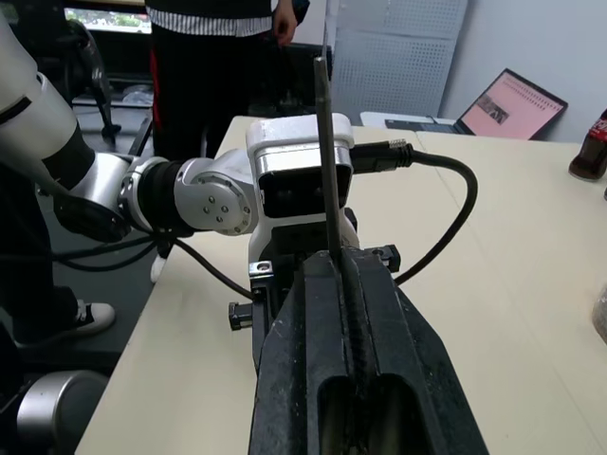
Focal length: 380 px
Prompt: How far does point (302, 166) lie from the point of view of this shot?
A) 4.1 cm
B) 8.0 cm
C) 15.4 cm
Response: C

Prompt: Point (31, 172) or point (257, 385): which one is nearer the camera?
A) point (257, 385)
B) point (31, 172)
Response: A

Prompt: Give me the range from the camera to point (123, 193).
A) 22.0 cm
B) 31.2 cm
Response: B

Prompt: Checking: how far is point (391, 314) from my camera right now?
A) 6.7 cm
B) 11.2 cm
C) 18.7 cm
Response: A

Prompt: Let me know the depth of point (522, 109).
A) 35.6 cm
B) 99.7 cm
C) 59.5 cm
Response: B

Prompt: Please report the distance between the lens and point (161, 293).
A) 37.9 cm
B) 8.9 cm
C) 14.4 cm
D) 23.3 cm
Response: A

